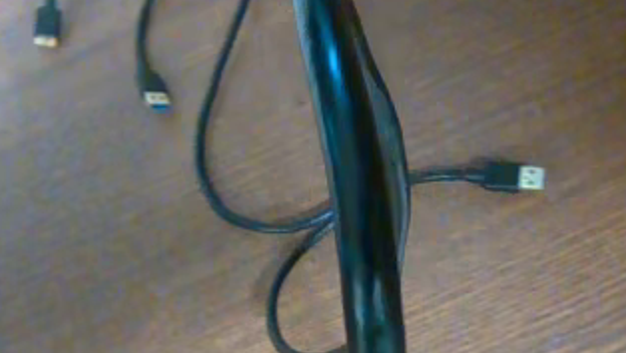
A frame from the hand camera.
**Estimate the camera's range to the USB plug seen at (521, 174). No need to be exact.**
34 cm

**Out of point (459, 252) and point (270, 74), which is closer in?**
Point (459, 252)

**Find the distance between point (312, 260) and the USB plug seen at (521, 174). No need to be exact.**
12 cm

**Range to point (46, 94)? No need to be exact.**
45 cm

**Point (36, 232) is less than 90 cm from camera, true?**
Yes

**Which is at a greater distance from the camera, point (102, 106) or point (333, 288)?**
Point (102, 106)

**From this vantage point, how far off is point (312, 260)? No need to be exact.**
36 cm

